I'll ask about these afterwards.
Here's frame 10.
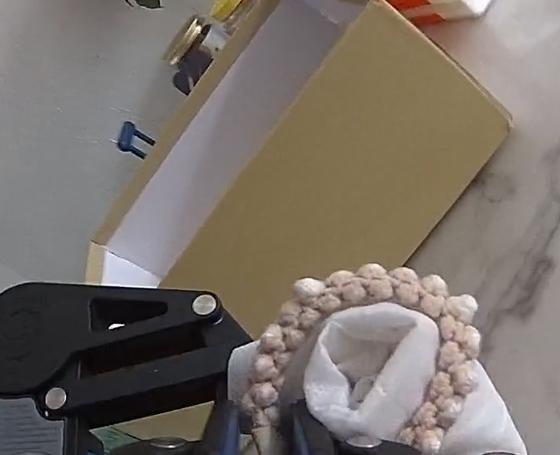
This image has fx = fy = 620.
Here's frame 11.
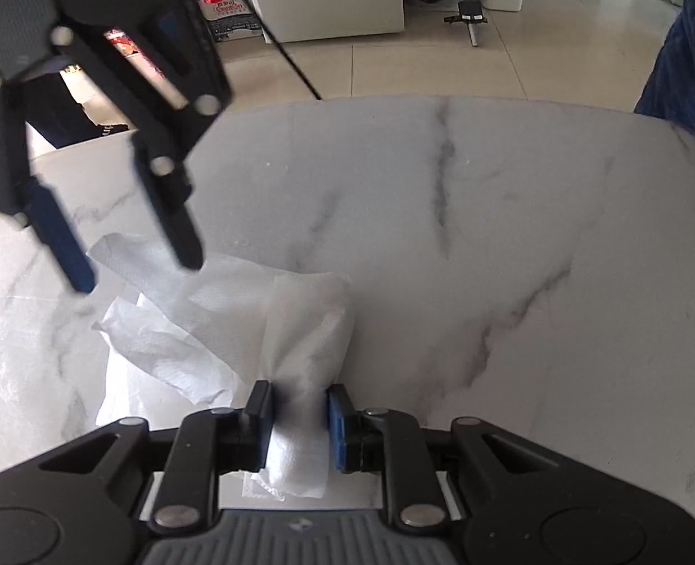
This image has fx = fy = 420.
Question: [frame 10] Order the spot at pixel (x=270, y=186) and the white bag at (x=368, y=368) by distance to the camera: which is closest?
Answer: It's the white bag at (x=368, y=368).

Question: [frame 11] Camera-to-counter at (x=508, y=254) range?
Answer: Looks like 19.1 cm.

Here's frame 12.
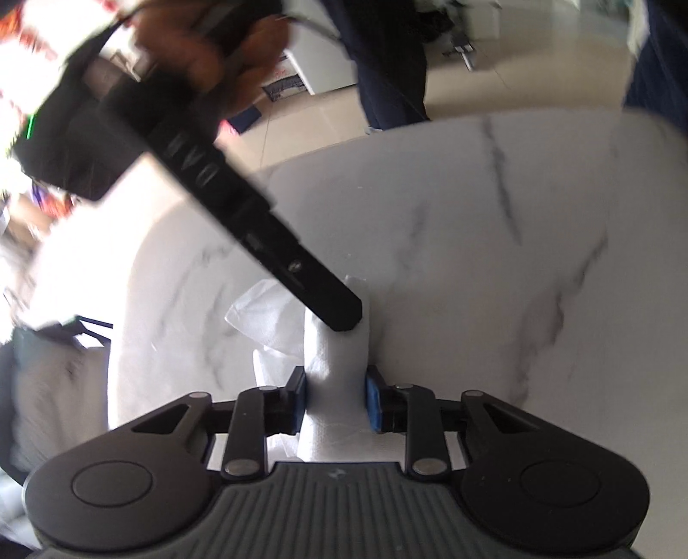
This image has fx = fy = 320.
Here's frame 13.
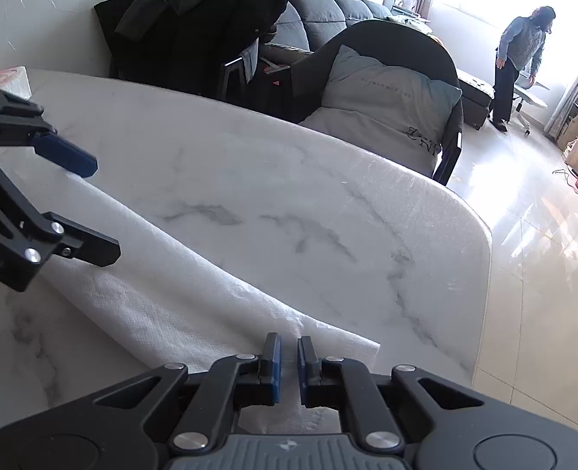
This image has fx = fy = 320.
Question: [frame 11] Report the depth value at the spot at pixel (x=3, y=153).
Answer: Somewhere near 12.0 cm.

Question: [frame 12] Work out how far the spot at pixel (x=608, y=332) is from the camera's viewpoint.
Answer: Looks like 13.2 cm.

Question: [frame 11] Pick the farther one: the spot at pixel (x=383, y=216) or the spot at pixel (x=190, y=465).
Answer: Probably the spot at pixel (x=383, y=216).

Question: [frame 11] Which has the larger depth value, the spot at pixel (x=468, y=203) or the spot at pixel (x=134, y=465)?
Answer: That would be the spot at pixel (x=468, y=203).

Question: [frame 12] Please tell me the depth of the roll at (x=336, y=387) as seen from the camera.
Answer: Somewhere near 13.7 cm.

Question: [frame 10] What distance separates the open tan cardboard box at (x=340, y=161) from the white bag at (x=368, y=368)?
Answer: Around 21.7 cm.

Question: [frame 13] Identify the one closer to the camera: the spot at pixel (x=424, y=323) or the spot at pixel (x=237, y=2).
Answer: Should be the spot at pixel (x=424, y=323).

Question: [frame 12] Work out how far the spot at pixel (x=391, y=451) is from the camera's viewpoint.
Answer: It's roughly 14.9 cm from the lens.

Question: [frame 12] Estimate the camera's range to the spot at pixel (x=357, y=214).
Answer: Roughly 21.4 cm from the viewpoint.

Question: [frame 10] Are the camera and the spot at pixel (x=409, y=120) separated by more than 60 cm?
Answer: no

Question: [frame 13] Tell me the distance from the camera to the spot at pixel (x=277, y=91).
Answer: 84.6 cm or so.

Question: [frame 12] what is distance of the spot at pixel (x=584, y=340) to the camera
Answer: Approximately 13.7 cm.

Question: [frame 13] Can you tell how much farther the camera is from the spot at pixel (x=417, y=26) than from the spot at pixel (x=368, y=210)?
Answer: Roughly 221.6 cm farther from the camera.

